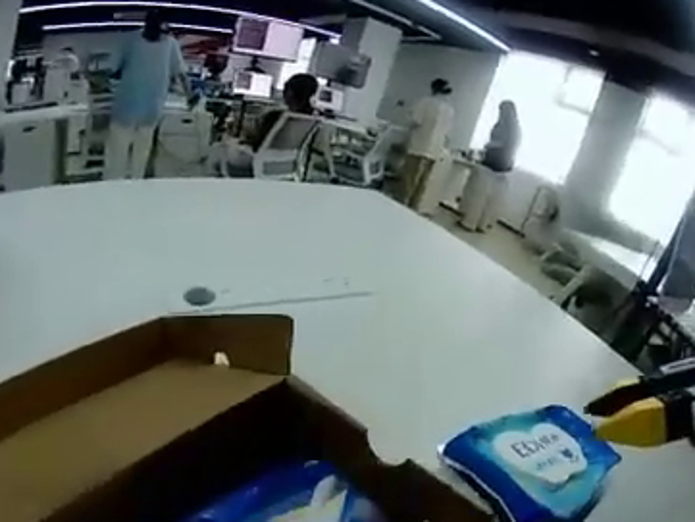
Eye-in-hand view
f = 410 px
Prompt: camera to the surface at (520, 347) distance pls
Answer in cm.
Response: 55.2

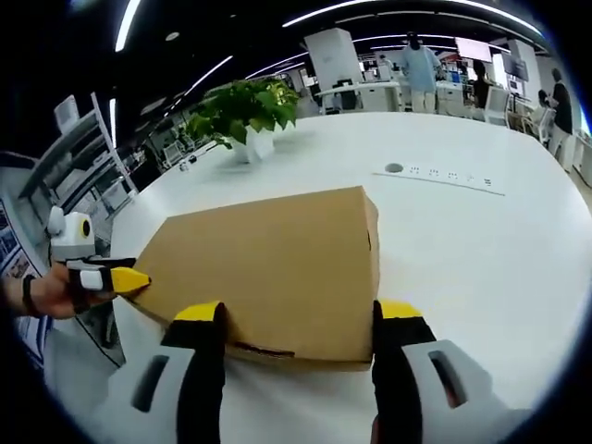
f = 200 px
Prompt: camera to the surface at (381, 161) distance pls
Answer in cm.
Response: 39.3

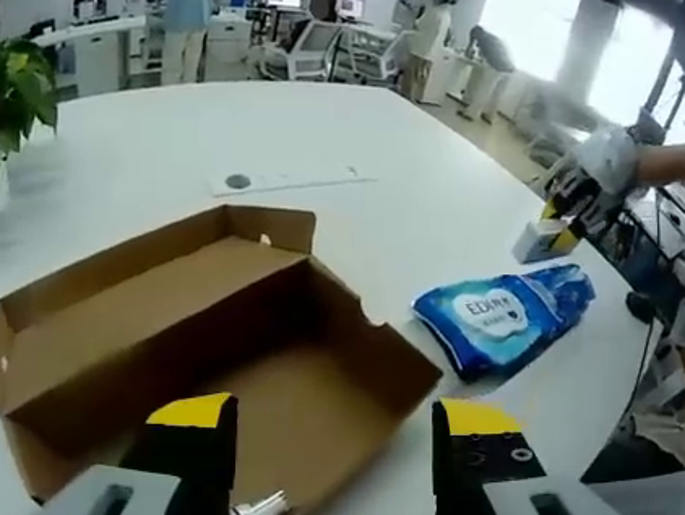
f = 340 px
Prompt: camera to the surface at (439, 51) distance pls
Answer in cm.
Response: 270.2

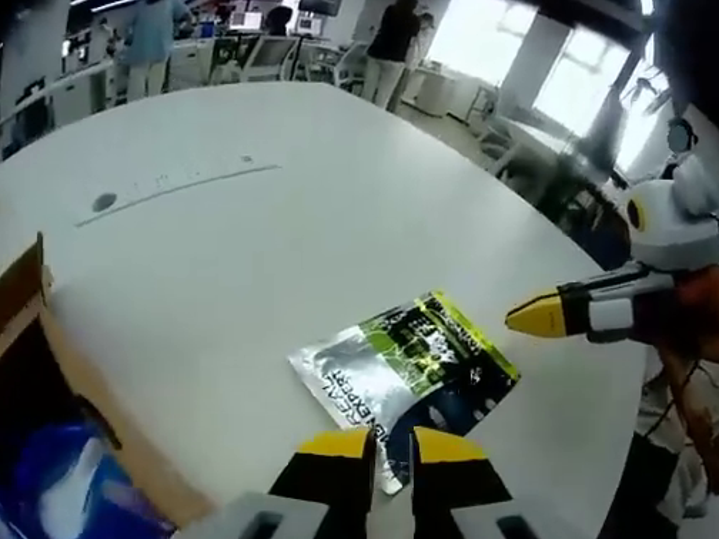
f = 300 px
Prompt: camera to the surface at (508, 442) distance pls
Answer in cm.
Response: 18.2

